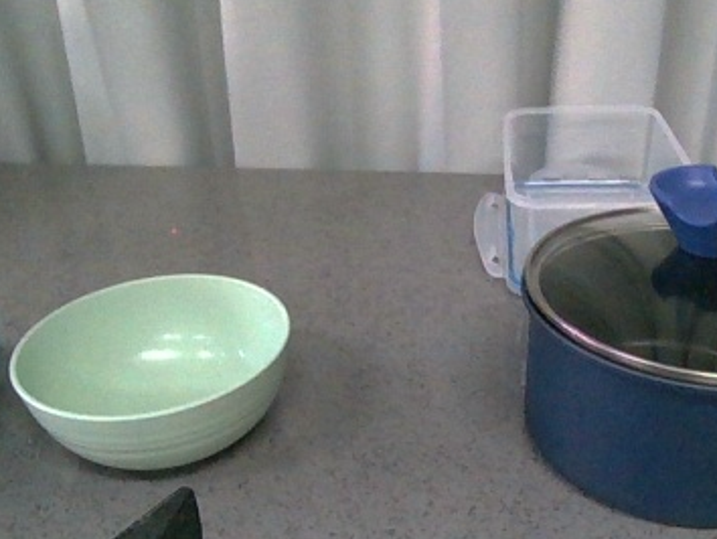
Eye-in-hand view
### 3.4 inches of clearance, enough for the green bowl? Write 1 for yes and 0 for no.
0

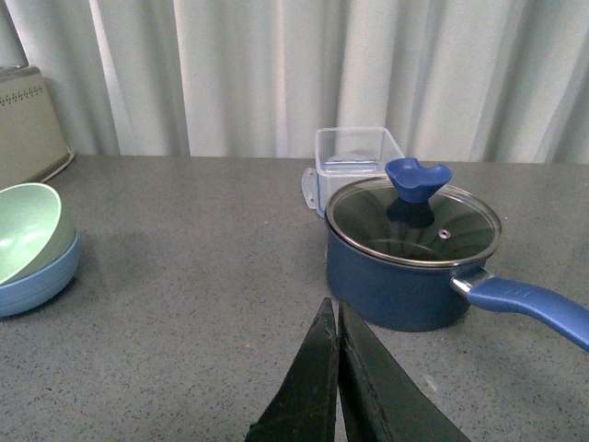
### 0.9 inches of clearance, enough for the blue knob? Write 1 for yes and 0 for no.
0

